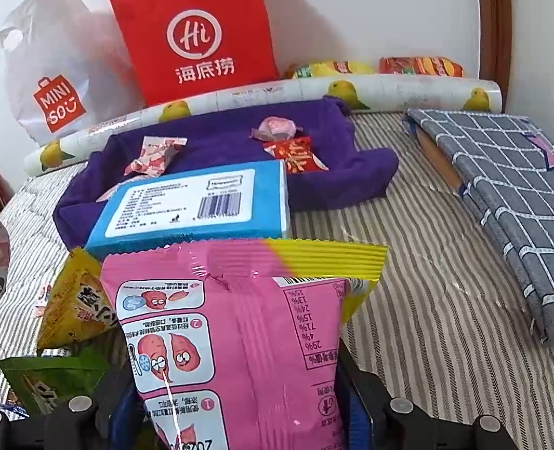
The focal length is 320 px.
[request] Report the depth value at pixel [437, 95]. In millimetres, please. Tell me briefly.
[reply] From the lens, pixel [437, 95] is about 436 millimetres away.
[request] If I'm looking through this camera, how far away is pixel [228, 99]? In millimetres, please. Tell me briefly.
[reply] Relative to the camera, pixel [228, 99] sits at a depth of 442 millimetres.
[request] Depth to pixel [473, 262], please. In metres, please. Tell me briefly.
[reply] From where the picture was taken, pixel [473, 262] is about 0.235 metres away.
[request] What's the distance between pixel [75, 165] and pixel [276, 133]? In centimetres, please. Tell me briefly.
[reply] The real-world distance between pixel [75, 165] and pixel [276, 133] is approximately 37.4 centimetres.
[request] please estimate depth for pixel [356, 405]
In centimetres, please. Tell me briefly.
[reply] Measured from the camera, pixel [356, 405] is 7.4 centimetres away.
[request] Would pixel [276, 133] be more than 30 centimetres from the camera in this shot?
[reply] yes
